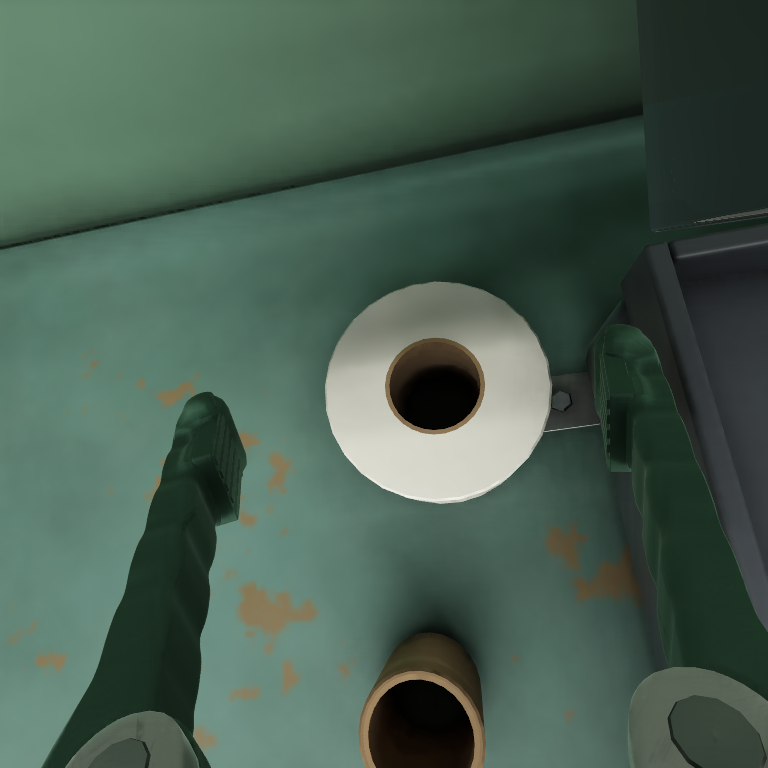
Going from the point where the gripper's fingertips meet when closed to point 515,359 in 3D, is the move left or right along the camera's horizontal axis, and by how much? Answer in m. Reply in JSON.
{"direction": "right", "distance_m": 0.049}

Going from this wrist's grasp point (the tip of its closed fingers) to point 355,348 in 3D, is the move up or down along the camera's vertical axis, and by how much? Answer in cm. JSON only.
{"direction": "up", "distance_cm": 2.2}

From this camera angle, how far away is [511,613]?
246mm

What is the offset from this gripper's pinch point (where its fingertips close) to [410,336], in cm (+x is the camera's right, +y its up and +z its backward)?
(0.4, 2.7, -5.0)

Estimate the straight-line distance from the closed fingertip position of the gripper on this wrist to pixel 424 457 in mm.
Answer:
45

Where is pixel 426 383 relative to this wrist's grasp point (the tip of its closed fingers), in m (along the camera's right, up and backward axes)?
(0.016, 0.006, -0.105)

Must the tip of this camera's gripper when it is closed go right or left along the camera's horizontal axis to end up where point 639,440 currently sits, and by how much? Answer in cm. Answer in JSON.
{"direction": "right", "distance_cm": 5.1}

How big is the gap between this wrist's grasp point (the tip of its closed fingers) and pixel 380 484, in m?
0.053

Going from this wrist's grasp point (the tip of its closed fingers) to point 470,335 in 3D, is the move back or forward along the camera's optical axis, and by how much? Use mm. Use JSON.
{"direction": "forward", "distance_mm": 46}

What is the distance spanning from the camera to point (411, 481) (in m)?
0.210

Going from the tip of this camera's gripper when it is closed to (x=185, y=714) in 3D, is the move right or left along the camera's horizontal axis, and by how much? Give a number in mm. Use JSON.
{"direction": "left", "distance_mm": 45}

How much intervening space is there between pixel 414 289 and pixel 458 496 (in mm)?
96

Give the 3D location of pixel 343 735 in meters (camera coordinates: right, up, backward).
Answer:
(-0.020, -0.173, -0.245)

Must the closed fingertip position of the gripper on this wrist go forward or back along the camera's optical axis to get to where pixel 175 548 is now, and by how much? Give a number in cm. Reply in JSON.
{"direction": "back", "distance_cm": 6.4}

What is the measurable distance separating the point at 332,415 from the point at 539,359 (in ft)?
0.308

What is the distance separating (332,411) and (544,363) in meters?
0.095

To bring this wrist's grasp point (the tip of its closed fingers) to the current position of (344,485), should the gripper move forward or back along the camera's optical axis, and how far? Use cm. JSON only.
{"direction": "forward", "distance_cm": 9.8}

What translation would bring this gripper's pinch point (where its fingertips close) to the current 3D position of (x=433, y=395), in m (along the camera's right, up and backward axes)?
(0.019, -0.001, -0.103)

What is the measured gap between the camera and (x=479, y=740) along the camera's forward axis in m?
0.183

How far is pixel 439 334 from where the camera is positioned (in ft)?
0.736
